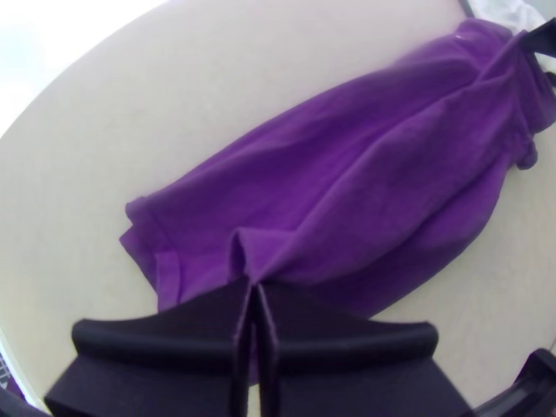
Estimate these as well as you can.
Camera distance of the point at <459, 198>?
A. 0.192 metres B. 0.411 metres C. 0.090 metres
A
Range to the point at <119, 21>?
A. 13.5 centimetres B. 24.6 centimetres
B
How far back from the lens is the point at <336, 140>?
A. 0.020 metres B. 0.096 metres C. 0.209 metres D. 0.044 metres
C
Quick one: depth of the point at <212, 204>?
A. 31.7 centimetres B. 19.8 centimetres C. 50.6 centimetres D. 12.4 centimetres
B
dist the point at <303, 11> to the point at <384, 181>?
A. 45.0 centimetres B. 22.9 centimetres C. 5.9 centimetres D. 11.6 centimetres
B
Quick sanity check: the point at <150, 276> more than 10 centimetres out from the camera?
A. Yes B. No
A
